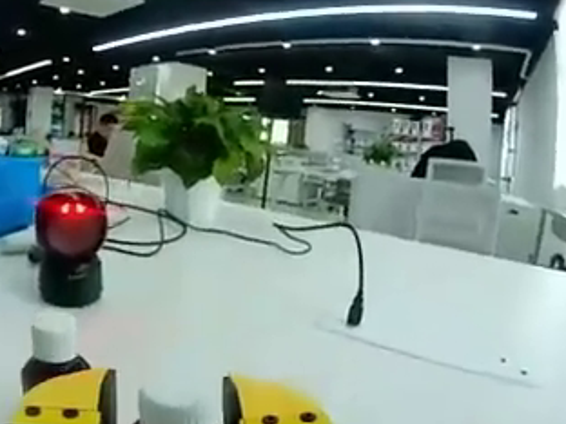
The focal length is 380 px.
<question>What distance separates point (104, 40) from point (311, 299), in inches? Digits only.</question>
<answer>201.8</answer>
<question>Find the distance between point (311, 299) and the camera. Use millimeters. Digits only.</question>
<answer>533</answer>
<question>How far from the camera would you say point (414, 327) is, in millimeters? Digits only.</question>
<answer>472</answer>
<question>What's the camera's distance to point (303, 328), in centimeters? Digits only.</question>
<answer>44.0</answer>
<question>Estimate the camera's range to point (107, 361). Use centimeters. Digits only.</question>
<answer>30.6</answer>
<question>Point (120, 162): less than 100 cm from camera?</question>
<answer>No</answer>
